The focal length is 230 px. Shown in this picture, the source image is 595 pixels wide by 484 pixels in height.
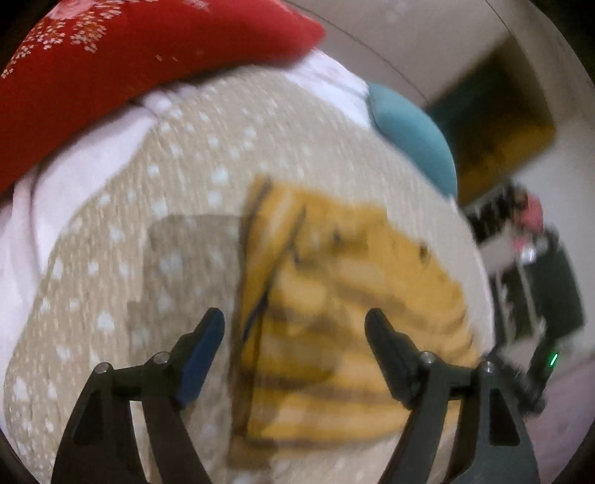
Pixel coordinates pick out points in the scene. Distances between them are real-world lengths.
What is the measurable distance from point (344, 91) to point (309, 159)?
555mm

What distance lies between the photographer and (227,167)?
0.20 meters

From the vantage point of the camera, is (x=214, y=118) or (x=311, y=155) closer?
(x=214, y=118)

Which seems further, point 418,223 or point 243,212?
point 418,223

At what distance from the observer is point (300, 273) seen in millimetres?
169

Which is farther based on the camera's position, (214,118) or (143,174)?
(214,118)

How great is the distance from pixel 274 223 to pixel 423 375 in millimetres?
143

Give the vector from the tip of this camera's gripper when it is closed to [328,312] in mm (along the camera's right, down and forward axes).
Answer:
(25, 13, 39)

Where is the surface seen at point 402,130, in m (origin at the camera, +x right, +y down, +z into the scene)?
(0.310, -0.349, 0.552)

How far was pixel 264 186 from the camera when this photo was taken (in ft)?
0.65

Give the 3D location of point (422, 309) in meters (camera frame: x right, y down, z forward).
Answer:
(0.161, 0.075, 0.254)

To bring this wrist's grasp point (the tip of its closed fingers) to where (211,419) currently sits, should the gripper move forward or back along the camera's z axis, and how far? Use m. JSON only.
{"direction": "back", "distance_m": 0.019}

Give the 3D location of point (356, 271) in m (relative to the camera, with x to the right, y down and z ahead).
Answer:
(0.057, 0.020, 0.212)

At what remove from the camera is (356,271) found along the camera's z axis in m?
0.21

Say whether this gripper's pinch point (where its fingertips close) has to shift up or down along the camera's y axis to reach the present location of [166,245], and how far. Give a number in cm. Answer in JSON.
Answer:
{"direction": "up", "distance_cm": 3.8}

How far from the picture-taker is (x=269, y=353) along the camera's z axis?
0.14 m

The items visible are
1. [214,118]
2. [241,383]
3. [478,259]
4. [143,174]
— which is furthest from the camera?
[478,259]

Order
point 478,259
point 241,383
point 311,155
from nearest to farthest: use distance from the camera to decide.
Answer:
point 241,383
point 311,155
point 478,259

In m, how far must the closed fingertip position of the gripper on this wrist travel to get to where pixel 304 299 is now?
0.03

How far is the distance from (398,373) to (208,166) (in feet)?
0.69

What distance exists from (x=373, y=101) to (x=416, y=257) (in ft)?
1.88

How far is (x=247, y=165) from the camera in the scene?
0.22 meters

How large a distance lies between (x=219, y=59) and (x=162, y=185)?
0.755ft

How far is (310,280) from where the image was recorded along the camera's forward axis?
0.17 m

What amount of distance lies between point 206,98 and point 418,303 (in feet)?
1.21

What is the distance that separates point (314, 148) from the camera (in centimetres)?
31.0

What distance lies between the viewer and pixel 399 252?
11.43 inches
